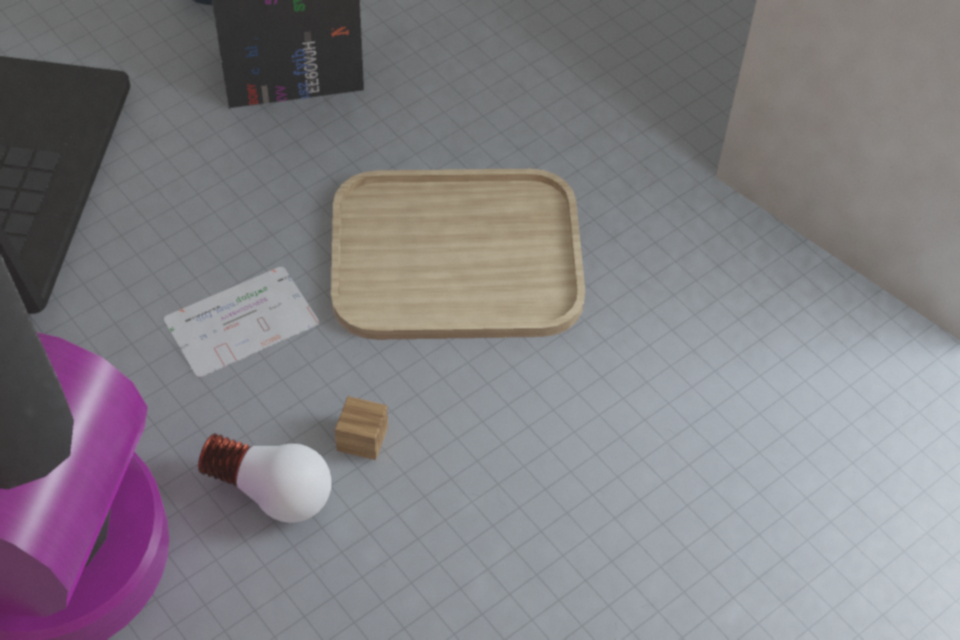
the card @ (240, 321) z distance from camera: 98.1cm
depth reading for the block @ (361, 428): 90.8cm
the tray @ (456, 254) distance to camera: 101.6cm
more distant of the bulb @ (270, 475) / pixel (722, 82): pixel (722, 82)
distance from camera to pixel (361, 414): 91.4cm
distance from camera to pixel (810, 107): 95.7cm
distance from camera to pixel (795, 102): 96.4cm
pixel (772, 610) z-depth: 87.4cm
